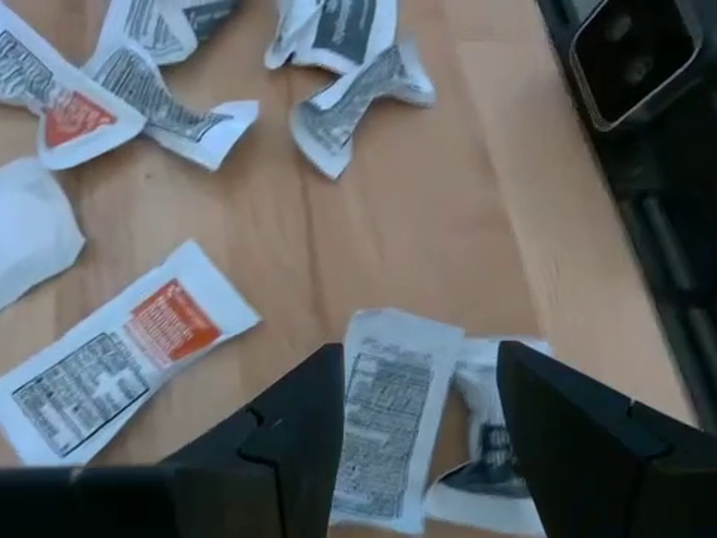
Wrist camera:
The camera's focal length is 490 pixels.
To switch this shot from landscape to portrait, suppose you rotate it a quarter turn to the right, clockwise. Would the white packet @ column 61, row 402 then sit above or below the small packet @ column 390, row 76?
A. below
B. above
B
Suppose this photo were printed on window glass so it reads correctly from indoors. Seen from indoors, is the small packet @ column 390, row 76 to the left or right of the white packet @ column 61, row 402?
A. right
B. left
A
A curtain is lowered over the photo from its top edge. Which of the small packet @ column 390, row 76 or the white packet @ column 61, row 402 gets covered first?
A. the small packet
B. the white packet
A
